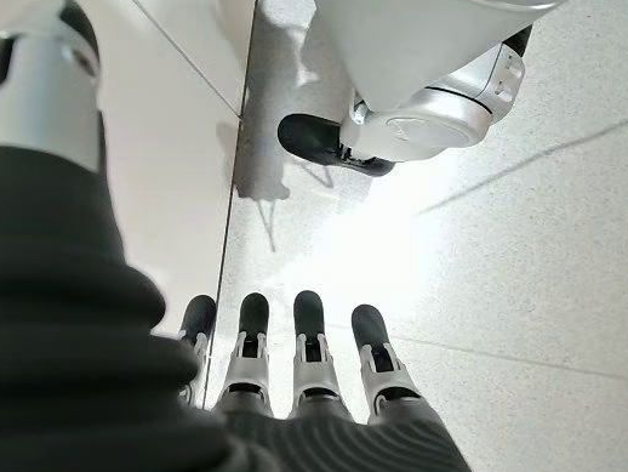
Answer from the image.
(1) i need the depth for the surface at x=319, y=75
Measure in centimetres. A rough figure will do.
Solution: 61
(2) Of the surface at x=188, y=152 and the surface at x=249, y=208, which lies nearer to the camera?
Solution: surface at x=188, y=152
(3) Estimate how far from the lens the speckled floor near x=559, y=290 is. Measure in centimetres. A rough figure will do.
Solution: 67
